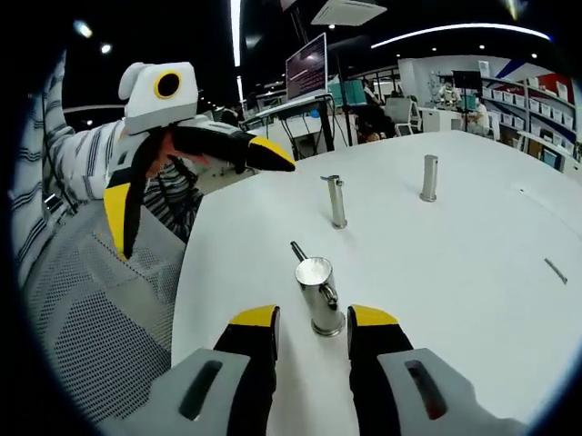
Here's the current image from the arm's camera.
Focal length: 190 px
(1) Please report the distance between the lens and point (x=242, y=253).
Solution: around 22.6 cm
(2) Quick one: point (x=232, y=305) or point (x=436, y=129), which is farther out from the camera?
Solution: point (x=436, y=129)
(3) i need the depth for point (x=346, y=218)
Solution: around 24.2 cm
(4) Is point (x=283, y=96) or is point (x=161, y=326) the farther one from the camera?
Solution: point (x=283, y=96)
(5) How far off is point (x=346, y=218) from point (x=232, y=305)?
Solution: around 16.8 cm
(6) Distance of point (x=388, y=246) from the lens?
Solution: around 18.3 cm
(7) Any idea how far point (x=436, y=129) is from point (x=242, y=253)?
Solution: around 342.9 cm
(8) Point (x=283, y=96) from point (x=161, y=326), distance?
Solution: around 595.3 cm
